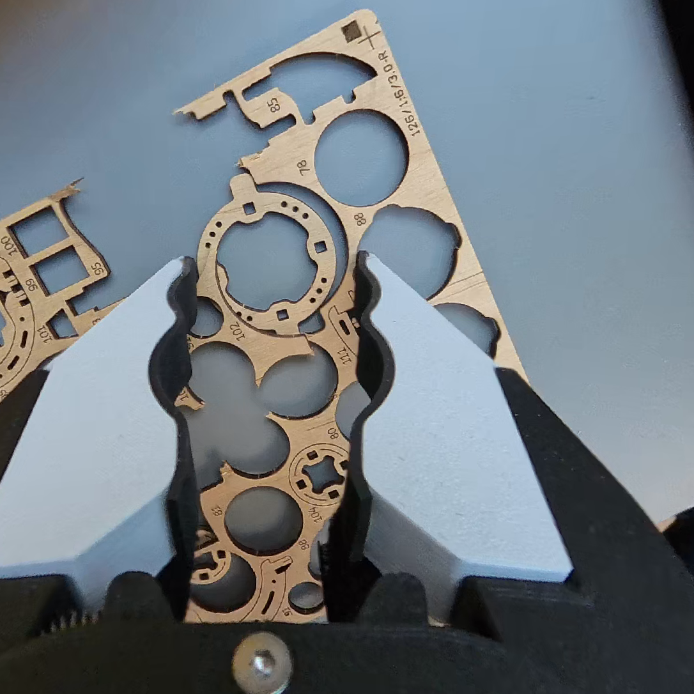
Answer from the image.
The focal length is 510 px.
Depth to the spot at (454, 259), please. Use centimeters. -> about 15.6 cm
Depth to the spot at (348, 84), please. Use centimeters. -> about 13.8 cm
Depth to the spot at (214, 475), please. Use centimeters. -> about 16.9 cm
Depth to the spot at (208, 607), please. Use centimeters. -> about 18.5 cm
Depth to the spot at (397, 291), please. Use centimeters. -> about 11.7 cm
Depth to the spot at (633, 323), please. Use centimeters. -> about 17.0 cm
